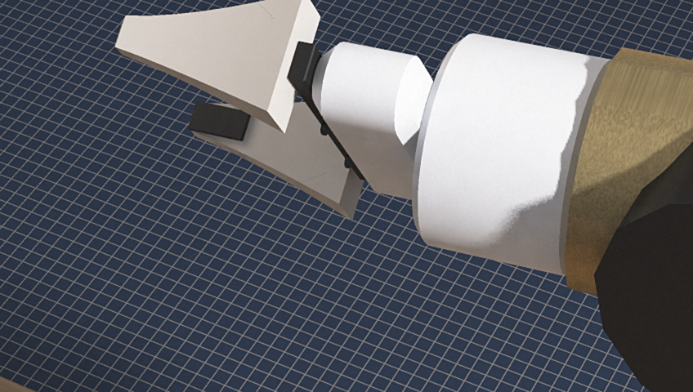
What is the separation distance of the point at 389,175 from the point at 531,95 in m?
0.071

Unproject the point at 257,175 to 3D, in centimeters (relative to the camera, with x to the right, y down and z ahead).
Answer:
(-9.2, -2.2, 204.1)

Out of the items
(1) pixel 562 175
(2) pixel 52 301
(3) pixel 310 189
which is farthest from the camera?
(2) pixel 52 301

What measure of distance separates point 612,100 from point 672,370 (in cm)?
8.4

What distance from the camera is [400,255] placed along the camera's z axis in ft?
6.431

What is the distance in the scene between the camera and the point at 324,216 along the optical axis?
1998 mm

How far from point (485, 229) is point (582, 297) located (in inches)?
52.17

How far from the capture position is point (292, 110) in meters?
0.694

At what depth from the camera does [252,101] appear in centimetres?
59.6

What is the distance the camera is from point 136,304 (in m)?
1.920

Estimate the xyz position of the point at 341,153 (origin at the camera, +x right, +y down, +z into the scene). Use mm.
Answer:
(-2, -15, 685)

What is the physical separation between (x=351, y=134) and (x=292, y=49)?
0.034 m

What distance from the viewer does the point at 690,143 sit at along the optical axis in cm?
58.0

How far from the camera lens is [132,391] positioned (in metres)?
1.844

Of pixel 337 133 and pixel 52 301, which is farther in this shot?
pixel 52 301

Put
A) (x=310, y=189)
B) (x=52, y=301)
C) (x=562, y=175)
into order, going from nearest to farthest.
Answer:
1. (x=562, y=175)
2. (x=310, y=189)
3. (x=52, y=301)

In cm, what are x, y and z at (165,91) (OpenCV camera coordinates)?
(-19.5, -11.2, 213.2)

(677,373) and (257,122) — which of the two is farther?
(257,122)

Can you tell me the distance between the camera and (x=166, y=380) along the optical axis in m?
1.853

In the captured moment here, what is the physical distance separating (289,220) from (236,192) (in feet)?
0.226

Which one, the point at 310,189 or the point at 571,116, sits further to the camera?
the point at 310,189

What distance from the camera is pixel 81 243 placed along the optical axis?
6.487 feet

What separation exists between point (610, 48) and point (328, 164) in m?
1.522
